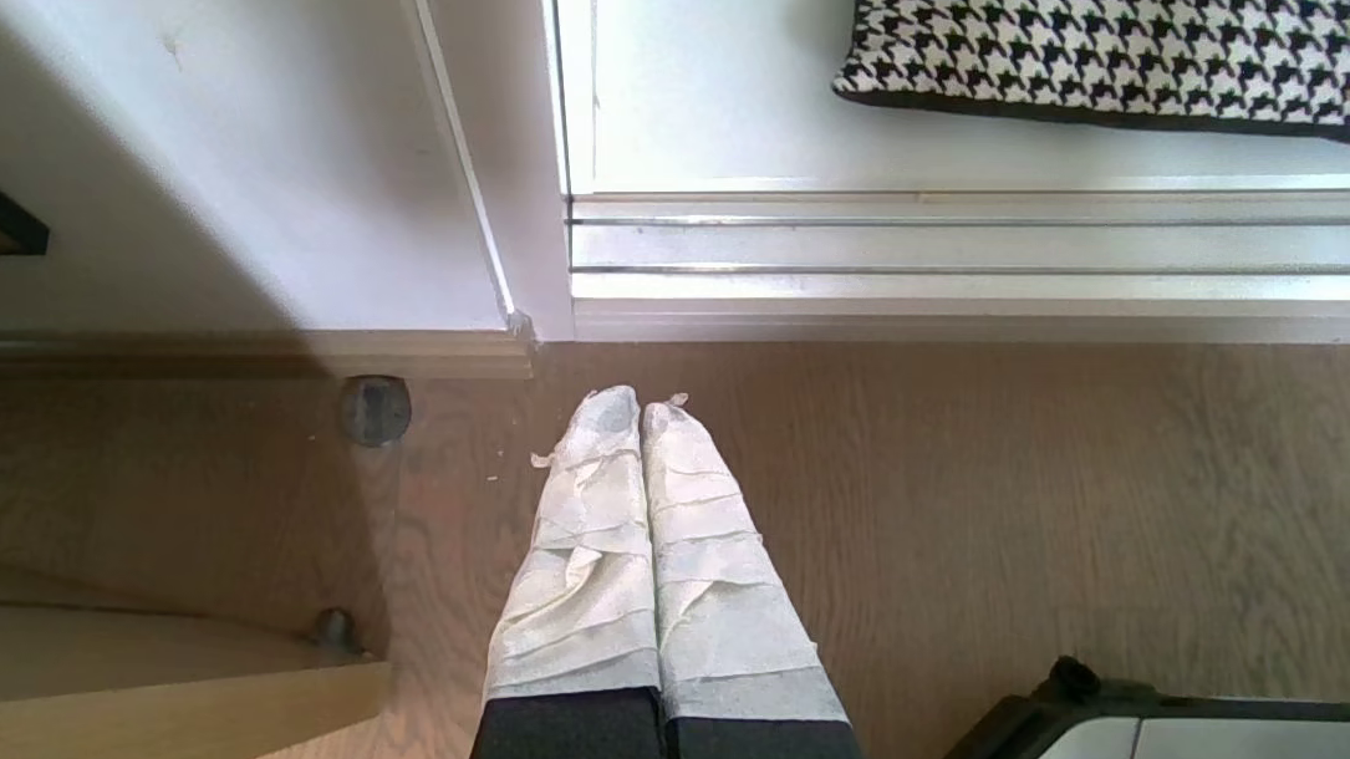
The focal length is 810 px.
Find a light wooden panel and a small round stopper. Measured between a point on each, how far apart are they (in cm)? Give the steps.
Light wooden panel: pixel (8, 731), depth: about 22.3 cm
Small round stopper: pixel (376, 411), depth: about 68.2 cm
Offset across the image: about 11.5 cm
Depth offset = 68.2 - 22.3 = 45.9 cm
Straight-line distance = sqrt(offset across the image^2 + depth offset^2) = sqrt(11.5^2 + 45.9^2) = 47.3 cm
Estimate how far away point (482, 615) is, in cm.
64.8
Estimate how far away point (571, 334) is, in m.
0.684
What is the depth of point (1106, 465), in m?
0.652
